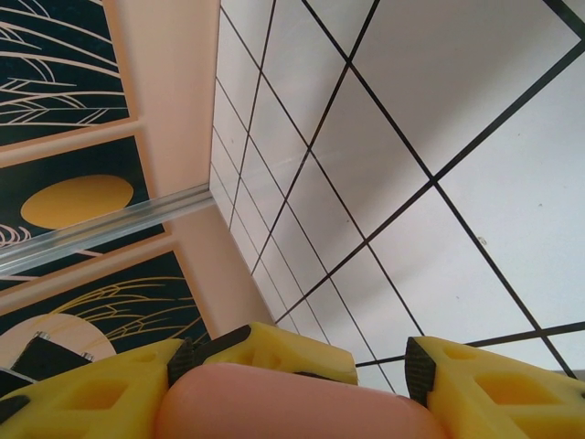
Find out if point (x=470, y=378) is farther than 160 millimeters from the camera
no
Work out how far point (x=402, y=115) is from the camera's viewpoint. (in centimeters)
22.0 centimeters
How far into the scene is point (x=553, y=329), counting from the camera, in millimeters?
183 millimeters
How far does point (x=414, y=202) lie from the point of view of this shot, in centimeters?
23.8 centimeters
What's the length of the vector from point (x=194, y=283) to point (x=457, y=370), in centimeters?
71.4 centimeters
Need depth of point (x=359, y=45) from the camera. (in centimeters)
23.1 centimeters
